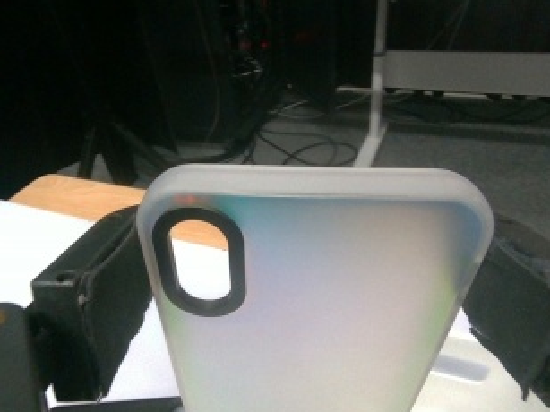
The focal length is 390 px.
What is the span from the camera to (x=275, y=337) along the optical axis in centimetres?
8.7

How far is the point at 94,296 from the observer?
2.62 inches

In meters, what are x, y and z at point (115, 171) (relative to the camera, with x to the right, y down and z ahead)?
(-0.670, -0.146, 1.612)

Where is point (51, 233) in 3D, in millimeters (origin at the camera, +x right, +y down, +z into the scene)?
(-285, 36, 485)

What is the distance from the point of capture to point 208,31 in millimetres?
1320

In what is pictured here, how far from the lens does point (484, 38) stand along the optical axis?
1.520 metres

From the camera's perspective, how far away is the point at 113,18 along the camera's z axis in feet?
4.152

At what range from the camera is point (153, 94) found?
4.544ft

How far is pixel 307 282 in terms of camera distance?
78 millimetres

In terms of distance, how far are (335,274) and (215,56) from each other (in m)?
1.468

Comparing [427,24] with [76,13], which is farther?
[427,24]

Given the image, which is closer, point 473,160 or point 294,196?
point 294,196

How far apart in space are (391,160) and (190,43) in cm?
90.9

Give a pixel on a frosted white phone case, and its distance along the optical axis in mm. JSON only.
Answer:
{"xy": [321, 296], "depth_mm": 80}

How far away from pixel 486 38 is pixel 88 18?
1.459 meters

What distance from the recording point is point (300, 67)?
1.821m

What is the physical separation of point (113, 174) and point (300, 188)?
67.38 inches

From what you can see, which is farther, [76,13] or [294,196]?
[76,13]
